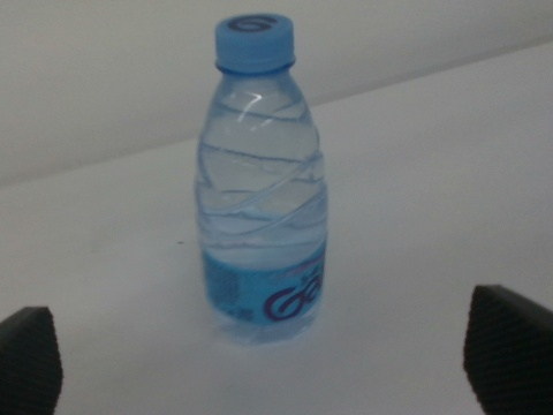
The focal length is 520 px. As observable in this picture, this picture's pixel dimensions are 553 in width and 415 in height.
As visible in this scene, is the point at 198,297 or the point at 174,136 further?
the point at 174,136

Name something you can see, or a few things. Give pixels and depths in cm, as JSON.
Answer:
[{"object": "bottle", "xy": [263, 196], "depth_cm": 21.9}]

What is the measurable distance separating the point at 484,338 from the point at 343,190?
28.9 centimetres

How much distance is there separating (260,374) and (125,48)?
31.4cm

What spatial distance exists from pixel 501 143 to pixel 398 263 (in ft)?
0.578

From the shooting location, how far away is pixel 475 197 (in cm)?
38.6

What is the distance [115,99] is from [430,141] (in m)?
0.280

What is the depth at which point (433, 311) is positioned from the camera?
0.299 metres

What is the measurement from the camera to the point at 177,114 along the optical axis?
507 millimetres

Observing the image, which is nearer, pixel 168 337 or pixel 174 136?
pixel 168 337

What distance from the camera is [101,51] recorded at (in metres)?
0.442

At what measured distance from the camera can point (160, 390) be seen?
0.865ft

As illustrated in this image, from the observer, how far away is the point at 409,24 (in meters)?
0.568

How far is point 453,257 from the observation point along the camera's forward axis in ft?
1.098

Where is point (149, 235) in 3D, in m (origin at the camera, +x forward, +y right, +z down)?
(0.360, -0.089, 0.020)

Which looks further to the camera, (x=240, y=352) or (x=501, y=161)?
(x=501, y=161)

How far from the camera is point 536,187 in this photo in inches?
15.39

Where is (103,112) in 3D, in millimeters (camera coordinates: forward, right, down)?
(472, -159, -88)
